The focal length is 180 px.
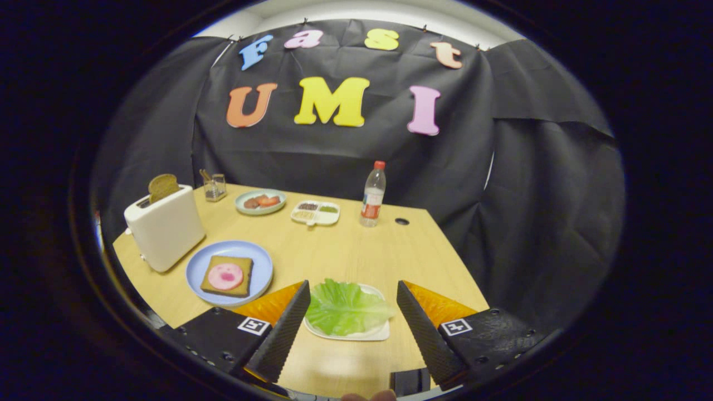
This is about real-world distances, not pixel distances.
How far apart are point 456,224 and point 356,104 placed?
93.1cm

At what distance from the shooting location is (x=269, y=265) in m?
0.31

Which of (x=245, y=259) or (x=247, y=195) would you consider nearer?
(x=245, y=259)

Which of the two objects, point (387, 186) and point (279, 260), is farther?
point (387, 186)

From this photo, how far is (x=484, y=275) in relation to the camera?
2.271 feet

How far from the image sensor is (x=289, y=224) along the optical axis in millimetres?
537

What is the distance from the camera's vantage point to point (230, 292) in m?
0.21

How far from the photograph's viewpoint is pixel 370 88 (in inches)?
27.99

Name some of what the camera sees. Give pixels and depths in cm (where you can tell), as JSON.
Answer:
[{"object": "red cap", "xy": [380, 166], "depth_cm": 52.2}, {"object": "wooden table", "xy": [334, 250], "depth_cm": 44.7}, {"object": "small white tray", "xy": [367, 333], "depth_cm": 20.3}, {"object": "small glass jar", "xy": [214, 186]}, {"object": "brown bread slice", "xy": [162, 186]}, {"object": "white divided dish", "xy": [315, 213], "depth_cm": 61.2}]

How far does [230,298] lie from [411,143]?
0.94 meters

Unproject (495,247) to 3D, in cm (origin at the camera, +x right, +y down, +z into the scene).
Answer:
(66.2, 24.4, 67.8)

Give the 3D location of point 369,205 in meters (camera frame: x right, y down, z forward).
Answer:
(0.025, 0.006, 0.564)

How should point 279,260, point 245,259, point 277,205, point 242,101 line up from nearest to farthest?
point 245,259, point 279,260, point 277,205, point 242,101

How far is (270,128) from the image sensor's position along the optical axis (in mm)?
779

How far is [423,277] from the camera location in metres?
0.37

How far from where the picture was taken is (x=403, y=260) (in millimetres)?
433

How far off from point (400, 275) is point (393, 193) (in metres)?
0.61

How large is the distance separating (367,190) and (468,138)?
2.231ft
